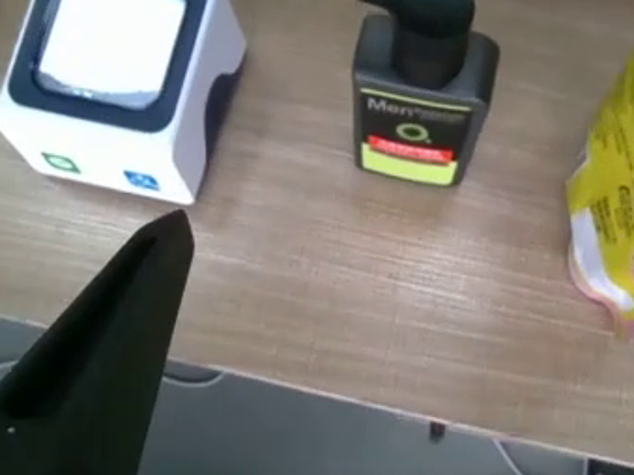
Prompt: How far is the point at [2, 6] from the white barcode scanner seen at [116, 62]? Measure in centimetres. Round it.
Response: Going straight from the point at [2, 6] to the white barcode scanner seen at [116, 62] covers 13 centimetres.

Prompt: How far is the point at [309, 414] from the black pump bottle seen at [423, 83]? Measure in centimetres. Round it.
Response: Going straight from the point at [309, 414] to the black pump bottle seen at [423, 83] covers 78 centimetres.

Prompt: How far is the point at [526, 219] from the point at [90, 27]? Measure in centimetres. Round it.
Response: Going straight from the point at [526, 219] to the point at [90, 27] covers 26 centimetres.

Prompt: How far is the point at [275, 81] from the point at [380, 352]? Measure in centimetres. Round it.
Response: Going straight from the point at [275, 81] to the point at [380, 352] covers 18 centimetres.

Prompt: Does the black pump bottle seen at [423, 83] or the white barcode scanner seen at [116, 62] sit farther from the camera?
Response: Of the black pump bottle seen at [423, 83] and the white barcode scanner seen at [116, 62], the one farther from the camera is the white barcode scanner.

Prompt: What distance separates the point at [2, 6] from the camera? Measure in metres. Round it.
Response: From the lens, the point at [2, 6] is about 0.39 metres away.

